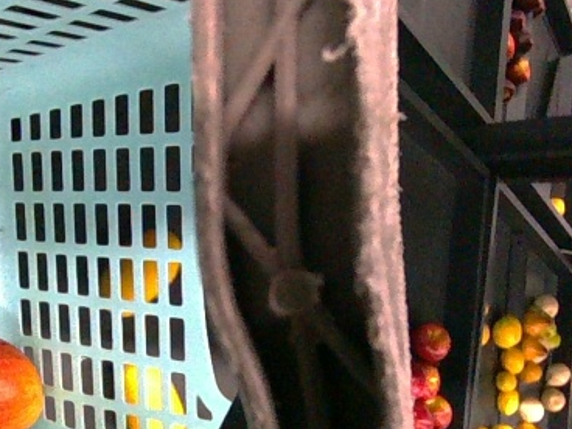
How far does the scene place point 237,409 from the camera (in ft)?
0.293

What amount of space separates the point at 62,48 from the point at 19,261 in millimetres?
159

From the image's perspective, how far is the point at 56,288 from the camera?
324 millimetres

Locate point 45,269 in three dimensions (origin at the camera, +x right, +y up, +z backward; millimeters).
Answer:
(-149, -34, -372)

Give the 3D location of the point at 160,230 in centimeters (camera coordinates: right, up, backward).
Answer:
(-5.9, -0.8, -29.0)

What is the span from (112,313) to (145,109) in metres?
0.103

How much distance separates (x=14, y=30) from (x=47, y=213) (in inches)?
4.34

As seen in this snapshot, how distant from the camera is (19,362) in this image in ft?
1.005

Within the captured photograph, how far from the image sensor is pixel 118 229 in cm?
30.2

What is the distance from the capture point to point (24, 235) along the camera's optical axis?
36.9 cm

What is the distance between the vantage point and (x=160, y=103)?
28.5 centimetres

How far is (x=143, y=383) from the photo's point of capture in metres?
0.299

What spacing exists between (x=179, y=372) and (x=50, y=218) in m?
0.110

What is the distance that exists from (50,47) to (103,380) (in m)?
0.165

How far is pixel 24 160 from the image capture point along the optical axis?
1.078ft

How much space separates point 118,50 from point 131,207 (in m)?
0.073

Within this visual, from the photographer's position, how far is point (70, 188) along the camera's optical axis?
314 millimetres

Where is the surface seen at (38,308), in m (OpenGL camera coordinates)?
(-0.137, -0.052, -0.330)
